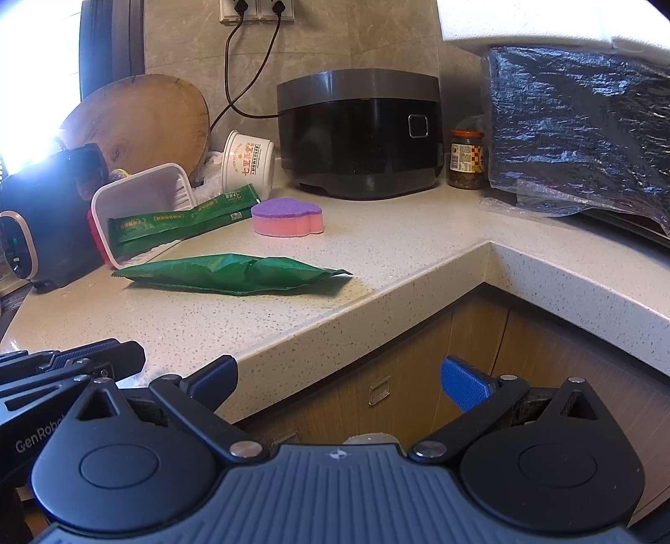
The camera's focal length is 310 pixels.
Prompt: what is distance of the point at (353, 368) to the camera
I need it in metres.
Response: 0.277 metres

Prompt: How far into the scene is the point at (169, 133), counting from the camera? I need it in metres.
Response: 0.482 metres

Prompt: Judging by depth only, is the point at (206, 202) nearer to the viewer than the point at (114, 219)?
Response: no

Prompt: Give me the range from the camera to the point at (82, 381). I need it in metres.
Response: 0.098 metres

